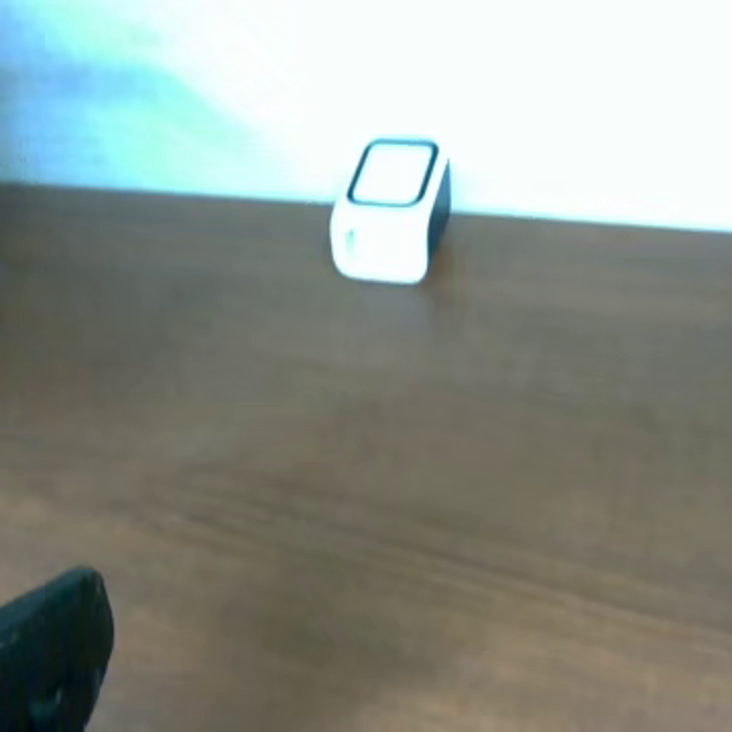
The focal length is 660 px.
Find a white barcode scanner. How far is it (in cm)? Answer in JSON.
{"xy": [391, 206], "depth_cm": 57.6}
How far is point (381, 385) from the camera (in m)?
0.50
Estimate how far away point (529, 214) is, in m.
0.68
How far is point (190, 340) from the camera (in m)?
0.56
